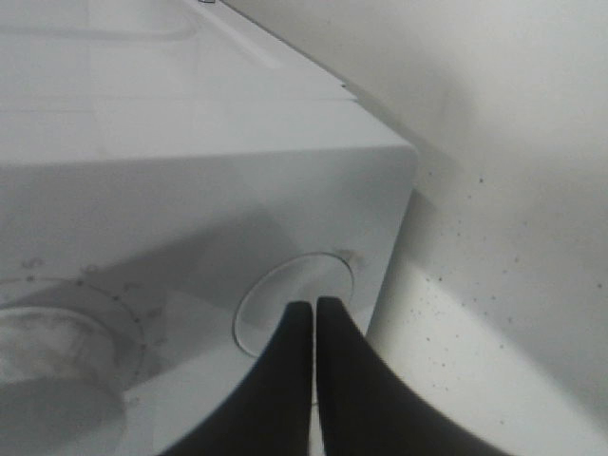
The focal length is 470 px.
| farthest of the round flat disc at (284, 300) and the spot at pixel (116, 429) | round flat disc at (284, 300) |
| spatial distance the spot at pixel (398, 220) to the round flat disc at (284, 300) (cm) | 3 |
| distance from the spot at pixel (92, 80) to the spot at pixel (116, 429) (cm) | 7 |
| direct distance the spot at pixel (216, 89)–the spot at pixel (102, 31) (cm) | 5 |
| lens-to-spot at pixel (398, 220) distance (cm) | 12 |
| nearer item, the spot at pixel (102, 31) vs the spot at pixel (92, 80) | spot at pixel (92, 80) |
